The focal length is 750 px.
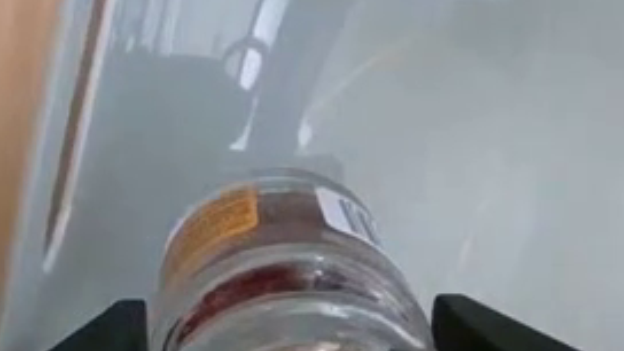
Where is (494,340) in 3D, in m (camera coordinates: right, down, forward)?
(0.021, 0.020, 0.091)

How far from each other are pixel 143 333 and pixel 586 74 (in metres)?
0.129

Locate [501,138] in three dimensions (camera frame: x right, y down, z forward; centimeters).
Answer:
(4.3, -0.8, 17.9)

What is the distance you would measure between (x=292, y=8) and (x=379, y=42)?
0.021m

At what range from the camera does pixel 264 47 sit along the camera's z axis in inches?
6.44

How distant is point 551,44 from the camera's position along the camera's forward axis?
0.179 metres

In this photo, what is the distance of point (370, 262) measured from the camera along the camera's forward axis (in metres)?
0.097

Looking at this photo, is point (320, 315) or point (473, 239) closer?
point (320, 315)

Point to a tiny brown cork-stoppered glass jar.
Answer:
(294, 347)

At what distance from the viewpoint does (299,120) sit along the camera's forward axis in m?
0.167

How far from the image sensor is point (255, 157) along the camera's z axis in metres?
0.165

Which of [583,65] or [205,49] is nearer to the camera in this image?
[205,49]

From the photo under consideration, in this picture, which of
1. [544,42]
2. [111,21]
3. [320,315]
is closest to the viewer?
[320,315]

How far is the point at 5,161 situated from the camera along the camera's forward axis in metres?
0.155

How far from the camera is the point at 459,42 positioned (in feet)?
0.570

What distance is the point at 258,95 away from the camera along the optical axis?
0.539 feet

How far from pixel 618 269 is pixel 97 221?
12.5cm

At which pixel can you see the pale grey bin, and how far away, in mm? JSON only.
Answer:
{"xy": [588, 120], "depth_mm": 184}
